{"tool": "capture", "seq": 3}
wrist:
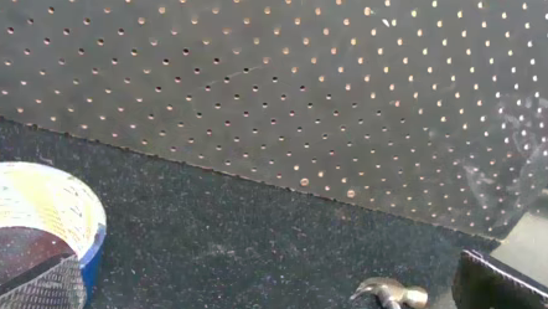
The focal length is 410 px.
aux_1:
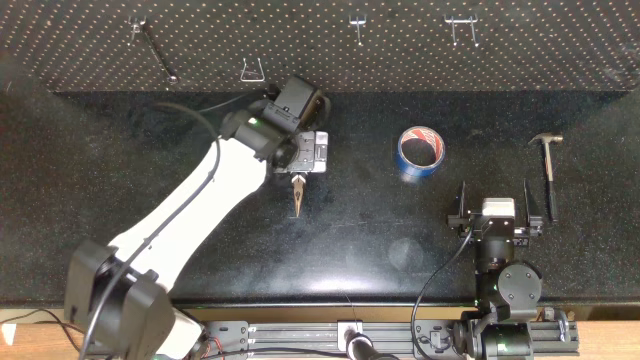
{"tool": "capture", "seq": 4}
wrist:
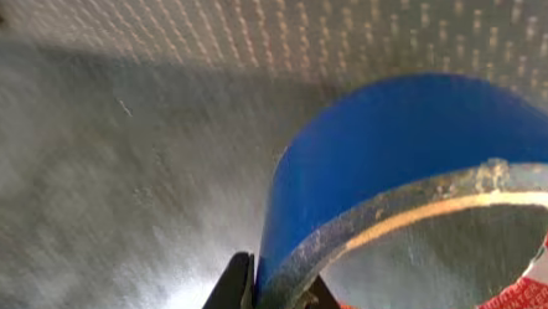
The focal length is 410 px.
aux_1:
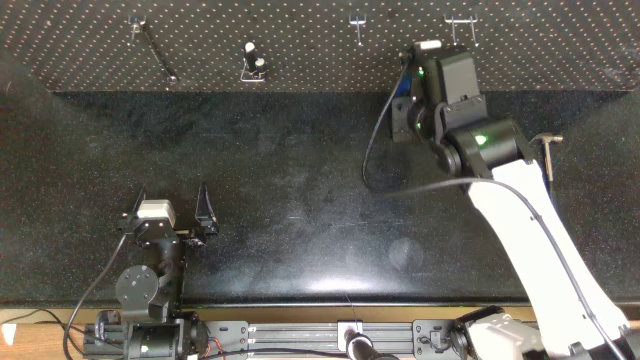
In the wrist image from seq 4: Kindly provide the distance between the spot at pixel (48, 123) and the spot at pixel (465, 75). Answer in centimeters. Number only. 32.3
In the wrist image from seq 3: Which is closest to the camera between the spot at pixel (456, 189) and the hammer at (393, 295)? hammer at (393, 295)
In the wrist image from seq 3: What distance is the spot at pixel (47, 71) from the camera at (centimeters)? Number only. 31.6
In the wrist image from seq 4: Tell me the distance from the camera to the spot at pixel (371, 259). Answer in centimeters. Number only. 28.6
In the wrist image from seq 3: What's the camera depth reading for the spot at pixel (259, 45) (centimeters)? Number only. 32.3
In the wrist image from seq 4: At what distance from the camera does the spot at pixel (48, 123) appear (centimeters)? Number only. 33.8
